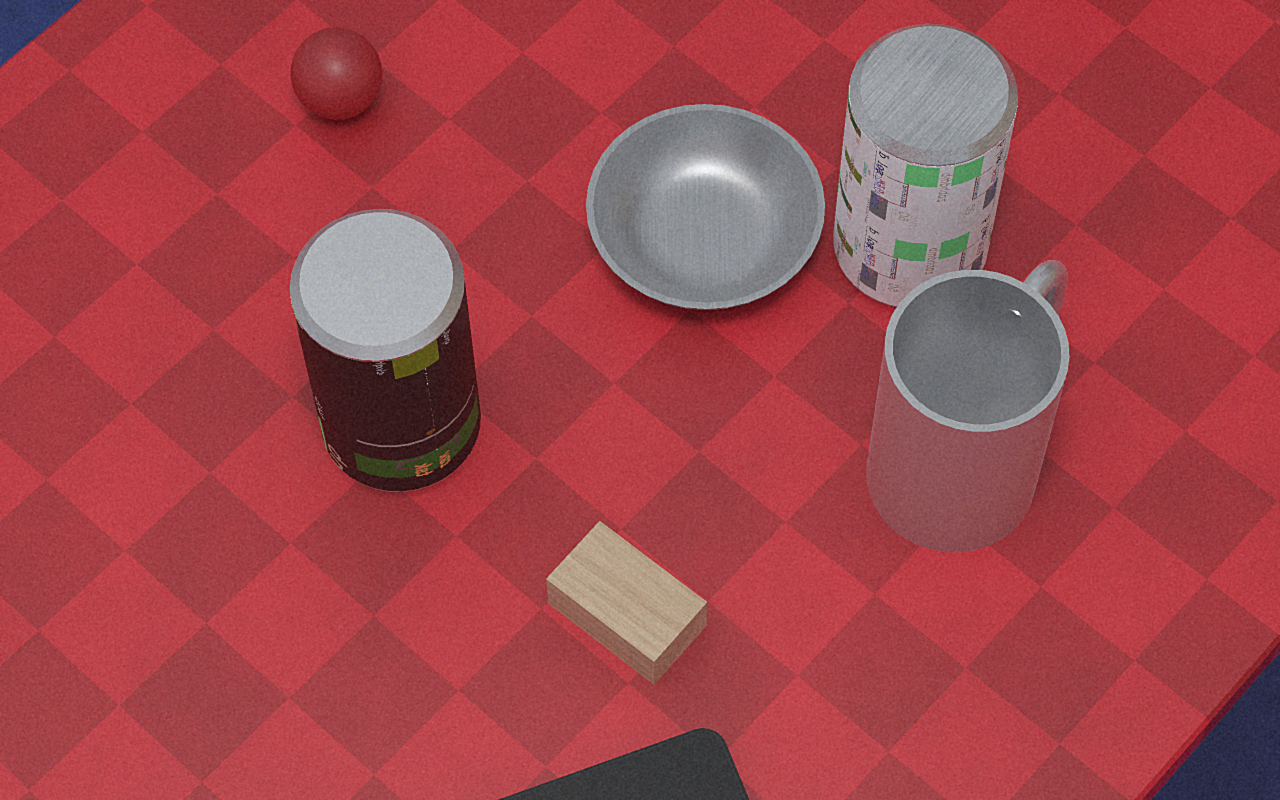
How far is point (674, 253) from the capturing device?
48.11 inches

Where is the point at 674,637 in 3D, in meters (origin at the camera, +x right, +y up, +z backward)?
(0.013, -0.093, -1.119)

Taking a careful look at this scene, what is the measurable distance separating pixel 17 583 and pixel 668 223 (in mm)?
311

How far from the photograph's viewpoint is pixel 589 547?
1.137 metres

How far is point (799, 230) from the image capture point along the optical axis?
121.5 cm

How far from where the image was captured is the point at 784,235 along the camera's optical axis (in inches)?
48.07

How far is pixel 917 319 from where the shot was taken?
43.76 inches

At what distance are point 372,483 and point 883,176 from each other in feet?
0.792

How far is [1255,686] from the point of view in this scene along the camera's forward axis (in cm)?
188.6

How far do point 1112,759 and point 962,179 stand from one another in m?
0.234

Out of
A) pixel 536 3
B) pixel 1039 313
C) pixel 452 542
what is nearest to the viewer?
pixel 1039 313

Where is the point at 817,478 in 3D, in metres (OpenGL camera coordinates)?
(0.073, -0.032, -1.177)

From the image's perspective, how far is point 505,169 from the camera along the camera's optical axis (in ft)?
4.090

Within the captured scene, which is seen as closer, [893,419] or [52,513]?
[893,419]

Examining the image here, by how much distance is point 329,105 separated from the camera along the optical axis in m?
1.233

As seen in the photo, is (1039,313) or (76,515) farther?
(76,515)

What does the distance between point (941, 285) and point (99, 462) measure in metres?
0.356

